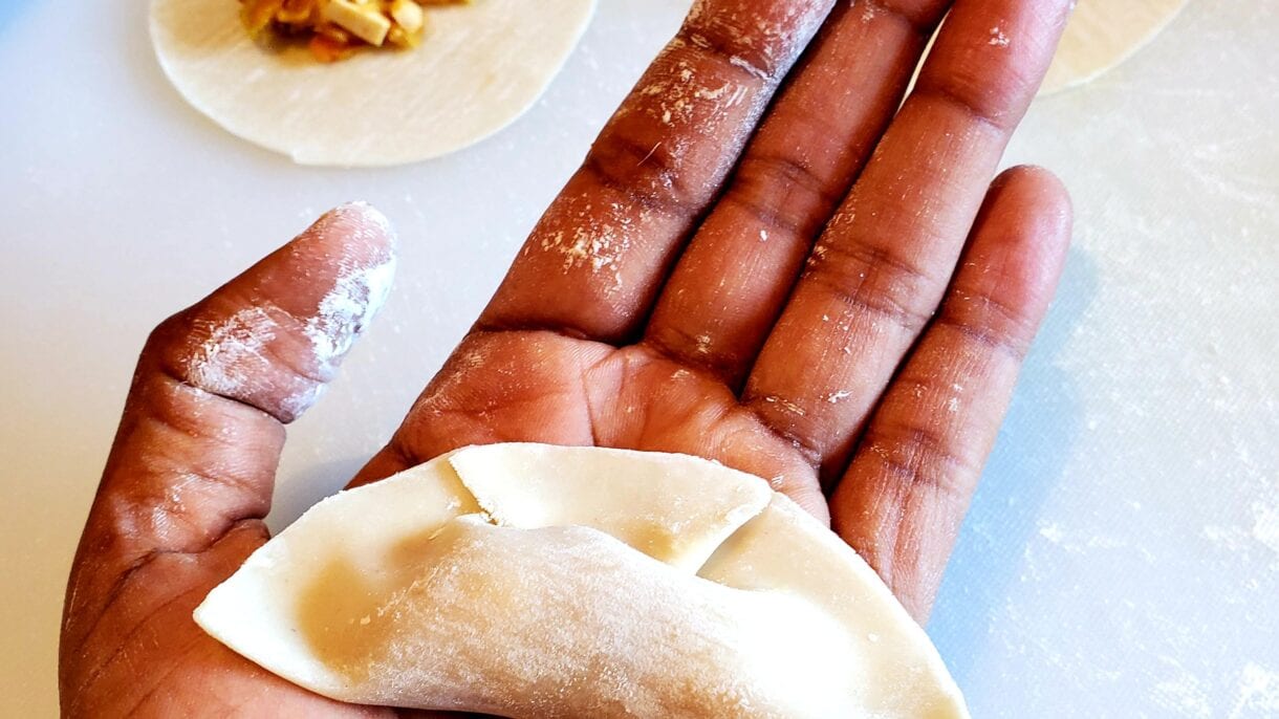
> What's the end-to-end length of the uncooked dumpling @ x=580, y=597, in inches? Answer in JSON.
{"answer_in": 3.5}
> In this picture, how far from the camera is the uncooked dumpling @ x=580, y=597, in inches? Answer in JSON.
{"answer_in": 7.6}
